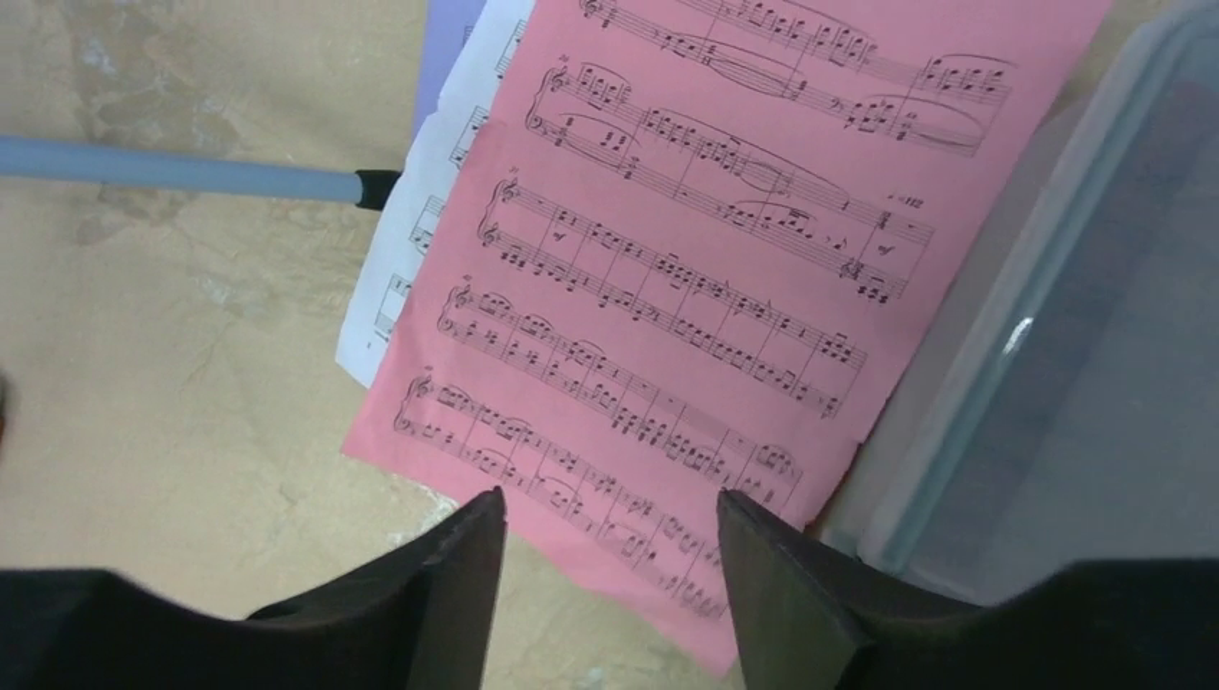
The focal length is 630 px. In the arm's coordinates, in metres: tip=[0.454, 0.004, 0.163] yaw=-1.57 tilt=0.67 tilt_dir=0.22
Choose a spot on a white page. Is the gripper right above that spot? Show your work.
White page: at (467, 94)
Spot straight below the gripper: (665, 404)
Error right in the image ≈ -0.088 m
Error up in the image ≈ 0.141 m
Image right, in the arm's axes = (cos(yaw), sin(yaw)) = (cos(-1.57), sin(-1.57)) = (0.001, -1.000)
Image up, in the arm's axes = (-sin(yaw), cos(yaw)) = (1.000, 0.001)
Move = error right × image right + error up × image up = -0.088 × (0.001, -1.000) + 0.141 × (1.000, 0.001) = (0.141, 0.088) m
Target = tip + move = (0.454, 0.004) + (0.141, 0.088) = (0.595, 0.092) m
Distance to move = √(0.141² + 0.088²) = 0.166 m
Lined up (within 0.02 m)? 0.166 ≥ 0.02, so no
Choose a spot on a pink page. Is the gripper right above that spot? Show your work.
Pink page: at (742, 157)
Spot straight below the gripper: (665, 404)
Error right in the image ≈ 0.033 m
Error up in the image ≈ 0.110 m
Image right, in the arm's axes = (cos(yaw), sin(yaw)) = (cos(-1.57), sin(-1.57)) = (0.001, -1.000)
Image up, in the arm's axes = (-sin(yaw), cos(yaw)) = (1.000, 0.001)
Move = error right × image right + error up × image up = 0.033 × (0.001, -1.000) + 0.110 × (1.000, 0.001) = (0.110, -0.033) m
Target = tip + move = (0.454, 0.004) + (0.110, -0.033) = (0.564, -0.029) m
Distance to move = √(0.110² + (-0.033)²) = 0.115 m
Lined up (within 0.02 m)? 0.115 ≥ 0.02, so no
